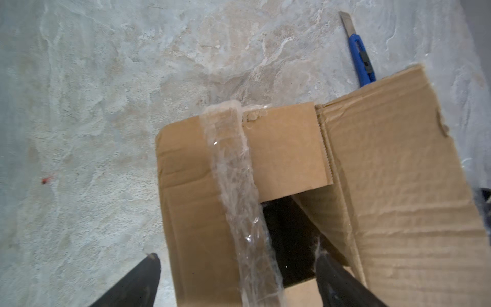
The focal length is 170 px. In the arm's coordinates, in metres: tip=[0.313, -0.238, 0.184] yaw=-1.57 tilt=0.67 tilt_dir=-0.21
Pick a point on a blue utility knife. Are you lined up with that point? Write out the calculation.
Blue utility knife: at (364, 67)
Spot straight below the gripper: (217, 220)
Offset right in the picture ≈ 0.275 m
Offset up in the picture ≈ 0.262 m
Picture right, in the arm's axes = (cos(yaw), sin(yaw)) = (cos(-1.57), sin(-1.57)) = (0.001, -1.000)
Picture up, in the arm's axes = (-sin(yaw), cos(yaw)) = (1.000, 0.001)
Move = offset right × picture right + offset up × picture up = 0.275 × (0.001, -1.000) + 0.262 × (1.000, 0.001) = (0.262, -0.275) m
Goal = tip + move = (0.313, -0.238) + (0.262, -0.275) = (0.575, -0.513) m
Distance to move = √(0.262² + (-0.275)²) = 0.380 m
Lined up (within 0.02 m)? 0.380 ≥ 0.02, so no
